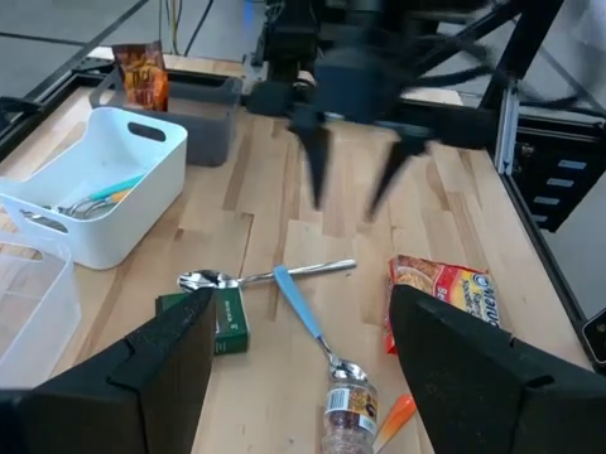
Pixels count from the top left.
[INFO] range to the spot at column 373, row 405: 13.0 inches.
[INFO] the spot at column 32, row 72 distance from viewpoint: 101.8 inches.
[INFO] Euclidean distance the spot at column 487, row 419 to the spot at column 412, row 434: 12.7 inches.
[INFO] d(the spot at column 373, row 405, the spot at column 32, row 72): 124.7 inches.
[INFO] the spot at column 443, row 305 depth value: 3.7 inches.
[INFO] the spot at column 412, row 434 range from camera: 13.8 inches.
